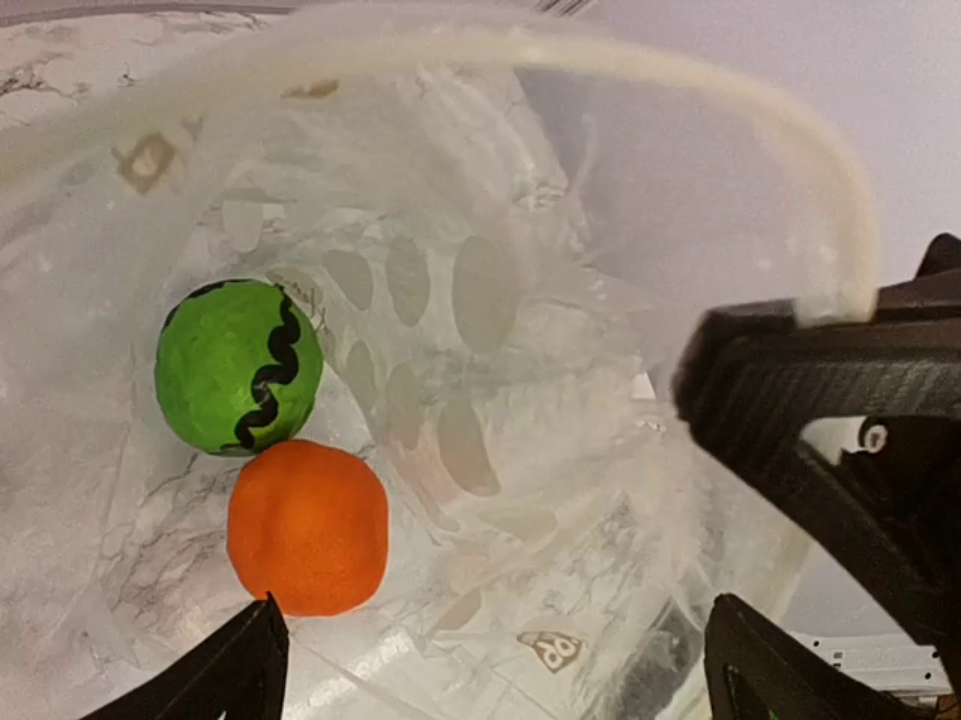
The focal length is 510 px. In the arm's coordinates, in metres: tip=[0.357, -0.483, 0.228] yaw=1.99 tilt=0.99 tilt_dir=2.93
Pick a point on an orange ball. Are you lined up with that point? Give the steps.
Orange ball: at (308, 516)
Where the gripper would land if lowered straight down: (301, 580)
Gap right in the image ≈ 0.000 m
Gap up in the image ≈ 0.025 m
Image right, in the arm's axes = (cos(yaw), sin(yaw)) = (cos(1.99), sin(1.99)) = (-0.407, 0.913)
Image up, in the arm's axes = (-sin(yaw), cos(yaw)) = (-0.913, -0.407)
Move = gap right × image right + gap up × image up = 0.000 × (-0.407, 0.913) + 0.025 × (-0.913, -0.407) = (-0.023, -0.010) m
New position = tip + move = (0.357, -0.483) + (-0.023, -0.010) = (0.334, -0.493) m
Length of the move = √((-0.023)² + (-0.010)²) = 0.025 m
Lined up (within 0.02 m)? 0.025 ≥ 0.02, so no
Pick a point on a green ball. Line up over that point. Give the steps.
Green ball: at (237, 368)
Where the gripper would land if lowered straight down: (301, 580)
Gap right in the image ≈ -0.030 m
Gap up in the image ≈ 0.079 m
Image right, in the arm's axes = (cos(yaw), sin(yaw)) = (cos(1.99), sin(1.99)) = (-0.407, 0.913)
Image up, in the arm's axes = (-sin(yaw), cos(yaw)) = (-0.913, -0.407)
Move = gap right × image right + gap up × image up = -0.030 × (-0.407, 0.913) + 0.079 × (-0.913, -0.407) = (-0.060, -0.060) m
New position = tip + move = (0.357, -0.483) + (-0.060, -0.060) = (0.297, -0.543) m
Length of the move = √((-0.060)² + (-0.060)²) = 0.085 m
Lined up already (within 0.02 m)? 0.085 ≥ 0.02, so no
